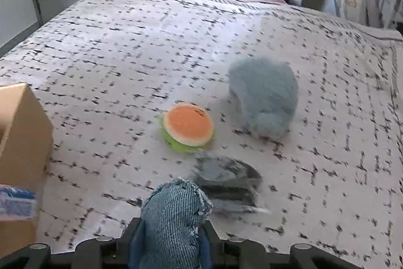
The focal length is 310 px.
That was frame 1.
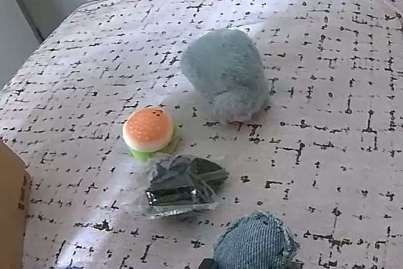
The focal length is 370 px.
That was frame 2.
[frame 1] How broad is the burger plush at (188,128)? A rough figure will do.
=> Somewhere near 5cm.
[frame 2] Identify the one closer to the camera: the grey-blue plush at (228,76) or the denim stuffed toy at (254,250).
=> That would be the denim stuffed toy.
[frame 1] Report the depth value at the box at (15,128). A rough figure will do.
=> It's roughly 27cm from the lens.
